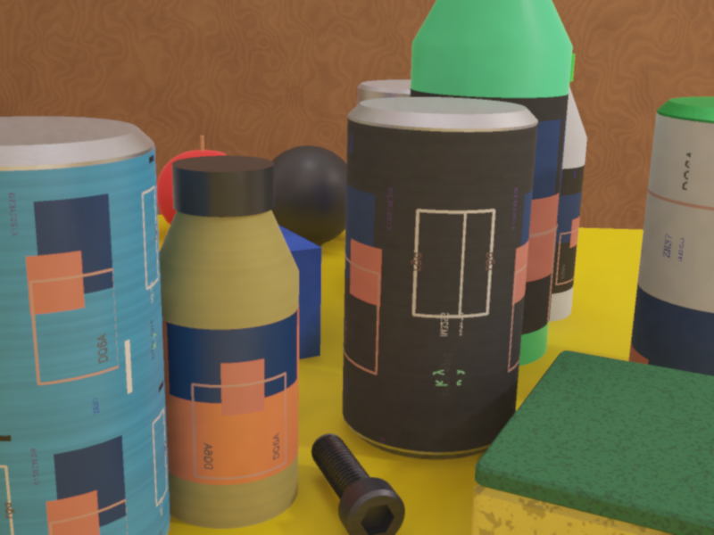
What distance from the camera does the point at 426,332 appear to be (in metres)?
0.30

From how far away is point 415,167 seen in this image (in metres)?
0.29

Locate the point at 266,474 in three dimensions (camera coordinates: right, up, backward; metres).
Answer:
(-0.028, -0.063, -0.274)

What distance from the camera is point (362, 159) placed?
0.30m

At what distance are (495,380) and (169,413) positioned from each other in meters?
0.11

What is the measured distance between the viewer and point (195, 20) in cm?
89.0

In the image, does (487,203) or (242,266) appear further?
(487,203)

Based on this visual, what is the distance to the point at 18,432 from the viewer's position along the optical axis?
8.58 inches

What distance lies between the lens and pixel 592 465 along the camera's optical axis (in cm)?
24.6

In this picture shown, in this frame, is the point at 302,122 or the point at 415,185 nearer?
the point at 415,185

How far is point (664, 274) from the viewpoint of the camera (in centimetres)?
34.6

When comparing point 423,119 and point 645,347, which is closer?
point 423,119

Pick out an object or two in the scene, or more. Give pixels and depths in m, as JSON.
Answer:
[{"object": "bolt", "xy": [358, 490], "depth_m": 0.264}, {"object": "ball", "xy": [311, 193], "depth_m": 0.565}]

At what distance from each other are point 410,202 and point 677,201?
11.2 centimetres

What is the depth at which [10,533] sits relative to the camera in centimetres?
22.5

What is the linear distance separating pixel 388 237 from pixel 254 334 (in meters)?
0.06

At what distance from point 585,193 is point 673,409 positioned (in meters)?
0.66

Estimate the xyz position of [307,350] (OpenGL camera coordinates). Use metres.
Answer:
(-0.023, -0.038, -0.409)
